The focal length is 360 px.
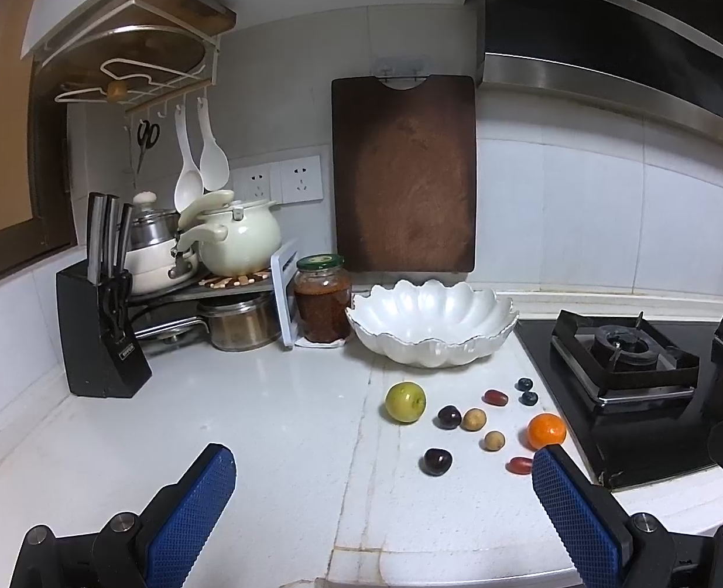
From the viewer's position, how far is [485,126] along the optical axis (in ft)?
2.011

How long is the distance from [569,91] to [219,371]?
784mm

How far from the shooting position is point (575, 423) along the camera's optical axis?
1.168ft

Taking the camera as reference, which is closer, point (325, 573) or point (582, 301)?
point (325, 573)

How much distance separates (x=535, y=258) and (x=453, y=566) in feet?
2.029

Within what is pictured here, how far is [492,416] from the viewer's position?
40.0 cm

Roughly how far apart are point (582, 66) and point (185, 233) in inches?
28.86

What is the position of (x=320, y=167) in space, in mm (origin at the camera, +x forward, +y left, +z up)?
(677, 82, 251)

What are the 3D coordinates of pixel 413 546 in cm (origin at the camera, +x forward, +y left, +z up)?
(24.3, -4.1, -20.7)

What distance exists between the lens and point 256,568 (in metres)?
0.224

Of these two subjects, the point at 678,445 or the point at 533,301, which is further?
the point at 533,301

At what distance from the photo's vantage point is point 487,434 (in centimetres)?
34.9

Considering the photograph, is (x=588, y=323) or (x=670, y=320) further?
(x=670, y=320)

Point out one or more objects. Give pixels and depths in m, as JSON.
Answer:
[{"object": "wooden cutting board", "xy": [404, 174], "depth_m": 0.639}, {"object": "knife block", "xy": [101, 332], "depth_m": 0.455}, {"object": "orange mandarin", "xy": [546, 430], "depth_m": 0.322}, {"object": "jar", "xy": [322, 298], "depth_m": 0.595}, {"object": "white scalloped bowl", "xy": [432, 321], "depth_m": 0.670}, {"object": "green apple", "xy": [405, 403], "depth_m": 0.391}]

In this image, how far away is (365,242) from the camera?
0.689 meters

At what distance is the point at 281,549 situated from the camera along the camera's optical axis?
0.809ft

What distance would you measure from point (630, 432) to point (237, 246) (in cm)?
64.5

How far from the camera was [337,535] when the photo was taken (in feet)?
0.853
